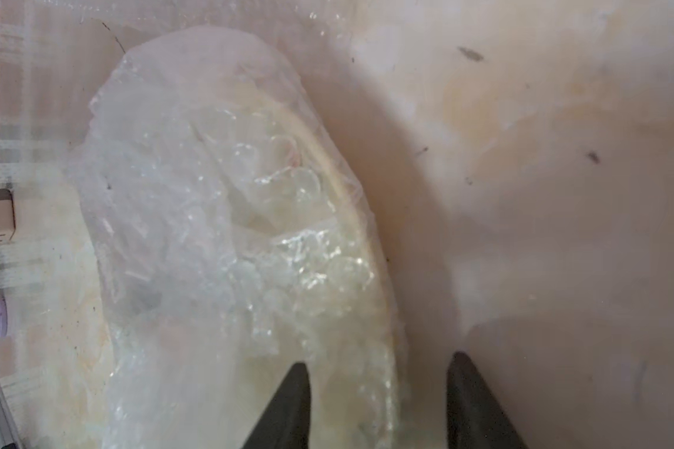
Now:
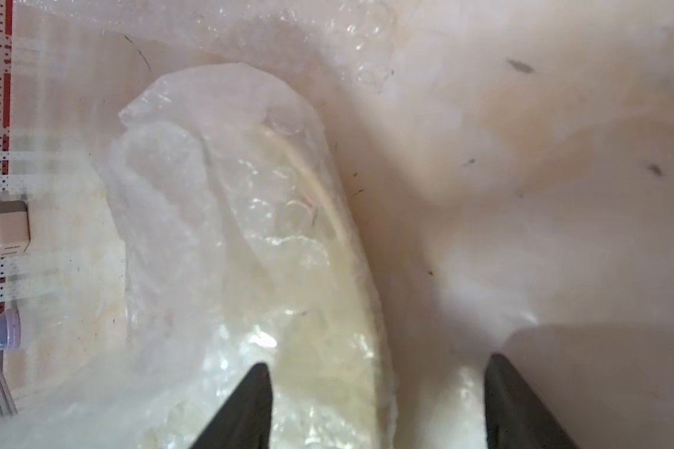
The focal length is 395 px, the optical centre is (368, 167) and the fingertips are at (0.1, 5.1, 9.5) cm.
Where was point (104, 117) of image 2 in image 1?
[83, 105]
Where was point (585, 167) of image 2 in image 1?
[530, 155]
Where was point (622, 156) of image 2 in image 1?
[564, 144]
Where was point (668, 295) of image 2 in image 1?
[603, 283]
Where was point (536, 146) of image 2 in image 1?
[484, 133]
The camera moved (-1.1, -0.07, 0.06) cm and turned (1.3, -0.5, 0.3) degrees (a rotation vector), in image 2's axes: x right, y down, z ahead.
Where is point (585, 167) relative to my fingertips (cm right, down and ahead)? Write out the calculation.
Match in image 1: (530, 155)
Lens distortion: small
Without the rotation = (530, 155) rotated by (-1.3, 0.5, -0.3) degrees = (534, 163)
Parallax in x = 534 - 585 = -51 px
Pixels from centre = 534 - 368 = 166 px
Depth = (focal length * move right - pixels from centre * move ahead) / parallax = (395 * (-1.1) - 166 * 0.06) / (-51) = (-434.5 - 9.96) / (-51) = -444.46 / (-51) = 8.7 cm
Right of the camera = (x - centre x) * depth / focal length = (585 - 368) * 8.7 / 395 = 4.8 cm
Down from the camera = (y - centre y) * depth / focal length = (167 - 167) * 8.7 / 395 = 0.0 cm
From the fingertips = (right, down, depth) - fingertips = (4.8, 0.0, 8.7) - (0.1, 5.1, 9.5) = (4.7, -5.1, -0.8) cm
Between the fingers? no
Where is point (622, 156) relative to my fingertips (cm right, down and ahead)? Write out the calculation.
Match in image 1: (564, 144)
Lens distortion: small
Without the rotation = (564, 144) rotated by (-1.3, 0.5, -0.3) degrees = (568, 152)
Parallax in x = 568 - 622 = -54 px
Pixels from centre = 568 - 368 = 200 px
Depth = (focal length * move right - pixels from centre * move ahead) / parallax = (395 * (-1.1) - 200 * 0.06) / (-54) = (-434.5 - 12) / (-54) = -446.5 / (-54) = 8.3 cm
Right of the camera = (x - centre x) * depth / focal length = (622 - 368) * 8.3 / 395 = 5.3 cm
Down from the camera = (y - centre y) * depth / focal length = (156 - 167) * 8.3 / 395 = -0.2 cm
From the fingertips = (right, down, depth) - fingertips = (5.3, -0.2, 8.3) - (0.1, 5.1, 9.5) = (5.2, -5.3, -1.2) cm
Between the fingers? no
